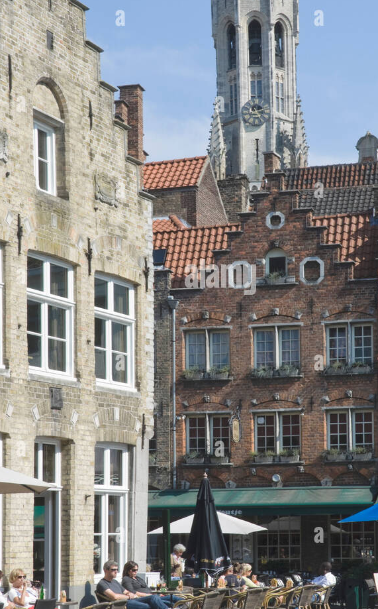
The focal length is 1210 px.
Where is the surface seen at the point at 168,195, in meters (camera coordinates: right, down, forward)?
(-0.71, -3.76, 41.86)

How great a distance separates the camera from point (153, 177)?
43.1 metres

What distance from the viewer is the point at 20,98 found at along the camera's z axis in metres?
19.5

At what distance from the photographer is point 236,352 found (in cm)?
3494

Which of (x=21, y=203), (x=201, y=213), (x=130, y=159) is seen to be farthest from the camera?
(x=201, y=213)

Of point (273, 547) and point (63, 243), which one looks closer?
point (63, 243)

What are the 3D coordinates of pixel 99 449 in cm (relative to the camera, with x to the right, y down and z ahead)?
(-160, 260, 2171)

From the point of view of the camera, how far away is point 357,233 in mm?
35578

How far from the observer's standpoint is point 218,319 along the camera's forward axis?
35238 mm

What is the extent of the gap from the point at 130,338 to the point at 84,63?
16.8 ft

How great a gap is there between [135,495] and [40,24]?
8.60 meters

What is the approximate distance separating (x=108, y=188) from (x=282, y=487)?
14.4 metres

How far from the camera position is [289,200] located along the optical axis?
3532 centimetres

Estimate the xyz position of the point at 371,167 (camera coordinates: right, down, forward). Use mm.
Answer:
(8276, -6179, 54574)

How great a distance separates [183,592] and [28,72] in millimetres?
9176

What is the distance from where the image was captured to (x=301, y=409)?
34046mm

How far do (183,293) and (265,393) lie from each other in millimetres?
3867

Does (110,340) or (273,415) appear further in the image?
(273,415)

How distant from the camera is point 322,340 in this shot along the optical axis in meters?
34.1

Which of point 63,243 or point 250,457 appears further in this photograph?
point 250,457

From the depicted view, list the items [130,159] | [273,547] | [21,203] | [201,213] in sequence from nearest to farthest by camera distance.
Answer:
[21,203], [130,159], [273,547], [201,213]

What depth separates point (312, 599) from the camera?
22105mm

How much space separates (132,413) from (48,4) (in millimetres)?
7485
